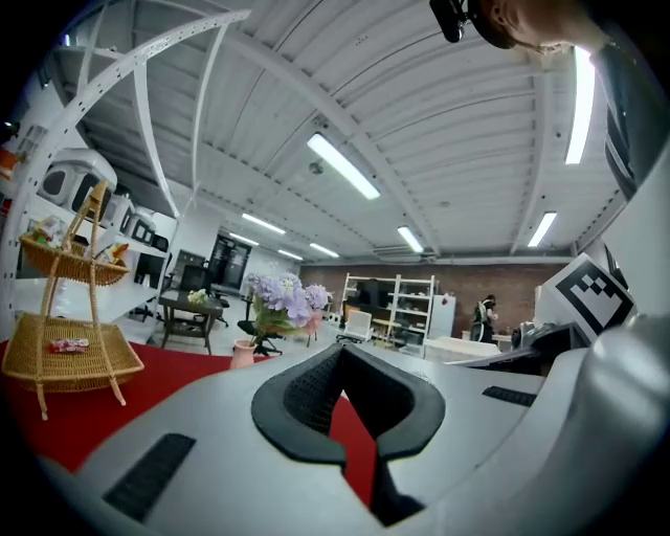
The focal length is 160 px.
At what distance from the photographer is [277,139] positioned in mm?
1770

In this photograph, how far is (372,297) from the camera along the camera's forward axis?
450.2 cm

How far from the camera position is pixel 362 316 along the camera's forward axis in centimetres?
290.0

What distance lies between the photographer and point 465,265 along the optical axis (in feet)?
11.757

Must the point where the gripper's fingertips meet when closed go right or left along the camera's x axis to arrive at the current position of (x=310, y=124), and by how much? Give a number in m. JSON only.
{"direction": "left", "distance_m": 0.348}

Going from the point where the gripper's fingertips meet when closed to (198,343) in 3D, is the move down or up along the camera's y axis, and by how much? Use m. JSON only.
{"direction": "down", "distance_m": 0.876}

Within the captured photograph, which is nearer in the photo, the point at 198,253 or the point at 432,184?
the point at 432,184

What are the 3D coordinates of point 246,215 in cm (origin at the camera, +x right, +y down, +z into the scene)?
(-230.4, -130.1, 353.5)

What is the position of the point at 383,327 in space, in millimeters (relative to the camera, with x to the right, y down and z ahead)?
(1183, 1586, 3933)

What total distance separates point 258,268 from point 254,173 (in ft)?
10.406

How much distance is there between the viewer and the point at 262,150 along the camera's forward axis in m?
1.973

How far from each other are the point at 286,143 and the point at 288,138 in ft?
0.336

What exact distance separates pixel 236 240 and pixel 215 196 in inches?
58.46

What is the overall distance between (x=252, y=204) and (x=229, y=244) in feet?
5.269

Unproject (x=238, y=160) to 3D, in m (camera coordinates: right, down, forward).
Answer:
(-1.751, -1.858, 2.180)

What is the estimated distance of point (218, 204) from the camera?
3472 millimetres

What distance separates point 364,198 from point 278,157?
163.3 cm

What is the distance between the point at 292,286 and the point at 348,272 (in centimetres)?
561.5

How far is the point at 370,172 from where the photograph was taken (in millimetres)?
2113

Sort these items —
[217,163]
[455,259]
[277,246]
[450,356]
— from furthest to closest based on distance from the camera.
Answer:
[277,246] > [455,259] > [217,163] > [450,356]

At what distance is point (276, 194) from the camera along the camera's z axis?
2.882 meters

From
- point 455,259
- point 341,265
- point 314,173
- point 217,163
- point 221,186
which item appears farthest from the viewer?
point 341,265

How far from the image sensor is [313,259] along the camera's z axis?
18.054ft

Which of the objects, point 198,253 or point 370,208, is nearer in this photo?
point 370,208

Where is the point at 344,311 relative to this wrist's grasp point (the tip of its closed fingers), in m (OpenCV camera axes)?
(0.140, 0.992, 3.520)

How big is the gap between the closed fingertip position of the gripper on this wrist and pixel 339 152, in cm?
190.9
